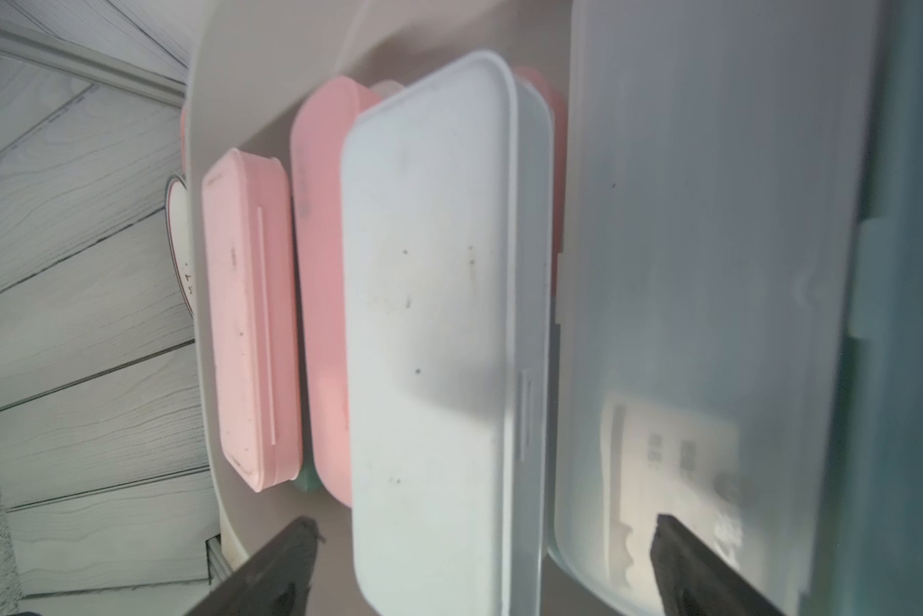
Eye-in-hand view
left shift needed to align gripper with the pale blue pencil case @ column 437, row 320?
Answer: yes
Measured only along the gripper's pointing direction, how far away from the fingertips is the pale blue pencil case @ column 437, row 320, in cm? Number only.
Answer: 4.3
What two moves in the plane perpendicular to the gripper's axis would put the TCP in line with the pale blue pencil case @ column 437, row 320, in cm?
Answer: left by 1.8; up by 3.5
